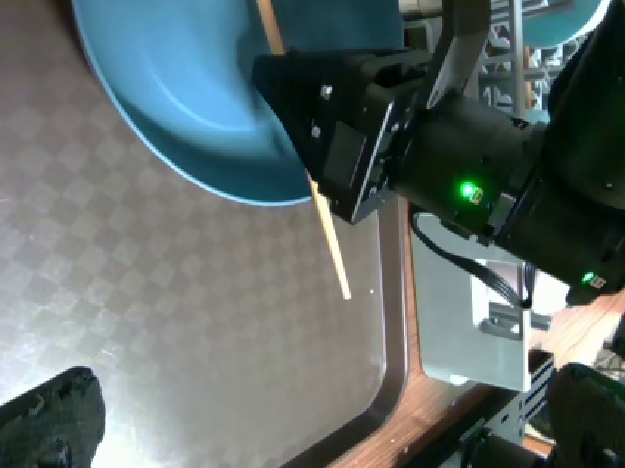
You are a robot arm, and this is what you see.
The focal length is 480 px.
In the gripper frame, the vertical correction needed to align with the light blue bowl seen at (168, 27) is 0.05 m up.
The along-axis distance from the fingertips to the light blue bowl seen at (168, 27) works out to 0.21 m.
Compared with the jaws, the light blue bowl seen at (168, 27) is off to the left.
